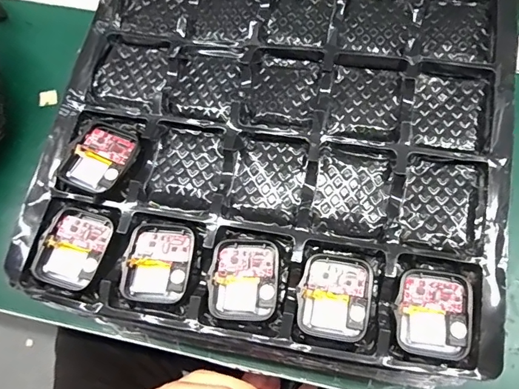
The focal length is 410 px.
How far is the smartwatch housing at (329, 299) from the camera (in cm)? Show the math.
Edges: (334, 256), (334, 340)
Physical size ~ 4.5 cm
Size in the image = 340 - 256 = 84 px
Depth = focal length * physical size / size in the image = 410 * 4.5 / 84 = 22.0 cm
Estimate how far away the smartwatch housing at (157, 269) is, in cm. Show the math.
Edges: (157, 224), (157, 303)
Physical size ~ 4.4 cm
Size in the image = 303 - 224 = 79 px
Depth = focal length * physical size / size in the image = 410 * 4.4 / 79 = 22.8 cm
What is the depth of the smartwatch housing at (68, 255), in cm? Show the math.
Edges: (88, 211), (60, 288)
Physical size ~ 4.7 cm
Size in the image = sqrt((88 - 60)**2 + (288 - 211)**2) = 82 px
Depth = focal length * physical size / size in the image = 410 * 4.7 / 82 = 23.5 cm
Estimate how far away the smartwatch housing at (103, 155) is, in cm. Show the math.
Edges: (115, 130), (85, 192)
Physical size ~ 4.1 cm
Size in the image = sqrt((115 - 85)**2 + (192 - 130)**2) = 69 px
Depth = focal length * physical size / size in the image = 410 * 4.1 / 69 = 24.4 cm
